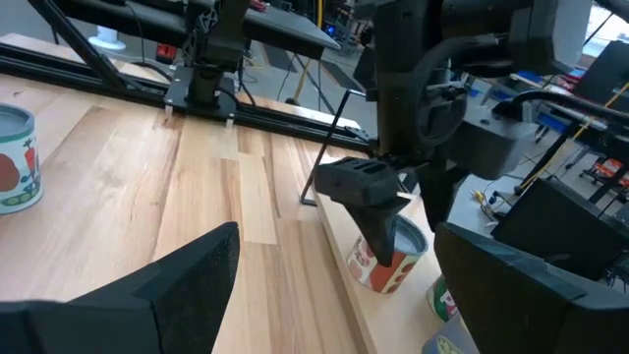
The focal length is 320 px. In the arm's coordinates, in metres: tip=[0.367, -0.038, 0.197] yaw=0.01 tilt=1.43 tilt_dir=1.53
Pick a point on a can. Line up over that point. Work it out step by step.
Can: at (21, 180)
Spot straight below the gripper: below the image
Error right in the image ≈ -0.246 m
Error up in the image ≈ 0.175 m
Image right, in the arm's axes = (cos(yaw), sin(yaw)) = (cos(0.01), sin(0.01)) = (1.000, 0.010)
Image up, in the arm's axes = (-sin(yaw), cos(yaw)) = (-0.010, 1.000)
Move = error right × image right + error up × image up = -0.246 × (1.000, 0.010) + 0.175 × (-0.010, 1.000) = (-0.248, 0.173) m
Target = tip + move = (0.367, -0.038) + (-0.248, 0.173) = (0.119, 0.135) m
Distance to move = √((-0.248)² + 0.173²) = 0.302 m
Lined up before the move (within 0.02 m)? 0.302 ≥ 0.02, so no
